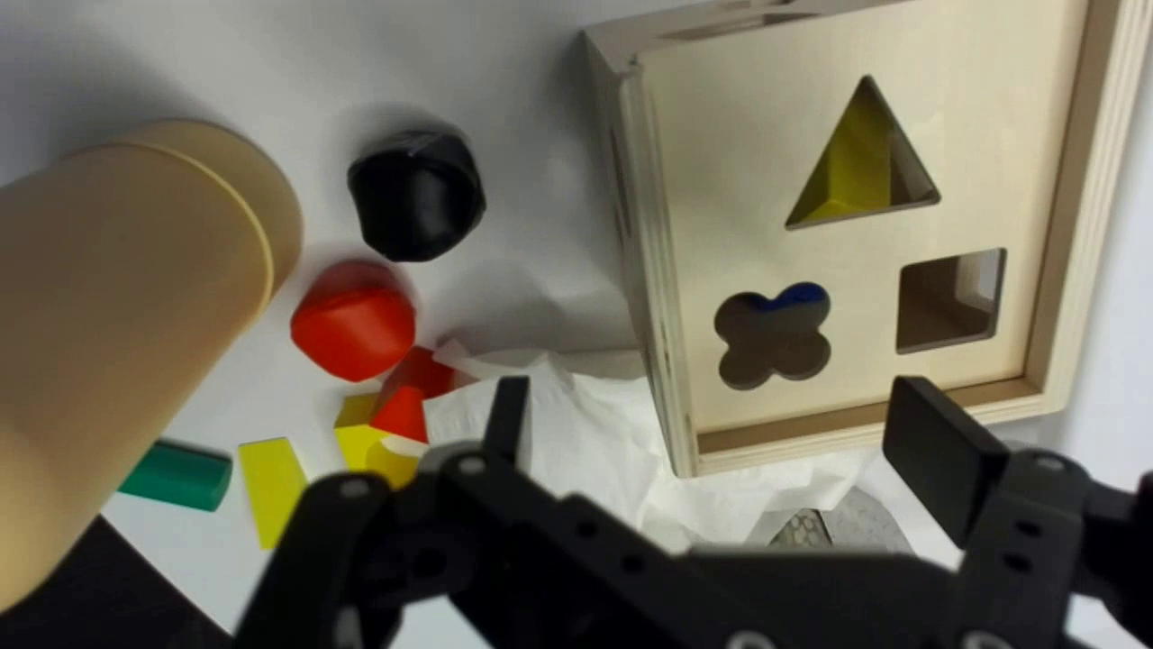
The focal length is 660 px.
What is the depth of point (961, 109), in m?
0.189
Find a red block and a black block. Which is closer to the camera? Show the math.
Red block: pixel (354, 324), depth: about 30.3 cm
Black block: pixel (417, 195), depth: about 27.1 cm
Compare the depths: 27.1 < 30.3
Closer to the camera: black block
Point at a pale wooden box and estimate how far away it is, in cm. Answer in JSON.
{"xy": [847, 258], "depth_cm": 21.3}
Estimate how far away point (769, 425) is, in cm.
24.1
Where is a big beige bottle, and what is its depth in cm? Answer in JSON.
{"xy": [134, 298], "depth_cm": 19.9}
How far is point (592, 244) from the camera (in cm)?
33.8
